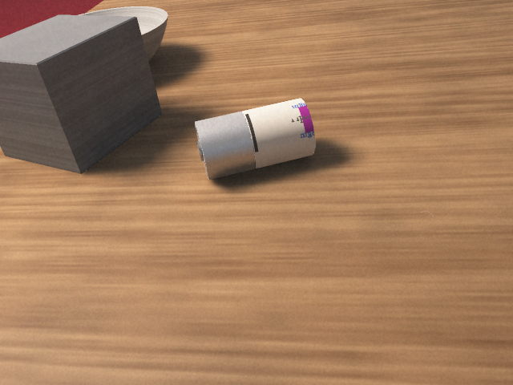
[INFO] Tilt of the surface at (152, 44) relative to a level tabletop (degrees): 58
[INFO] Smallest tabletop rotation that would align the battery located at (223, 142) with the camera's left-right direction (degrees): 14
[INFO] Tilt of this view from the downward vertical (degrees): 55
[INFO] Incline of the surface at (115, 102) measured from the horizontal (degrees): 90
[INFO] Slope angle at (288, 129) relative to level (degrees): 59
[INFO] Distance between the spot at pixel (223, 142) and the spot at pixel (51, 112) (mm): 103
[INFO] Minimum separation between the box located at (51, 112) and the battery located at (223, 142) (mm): 67
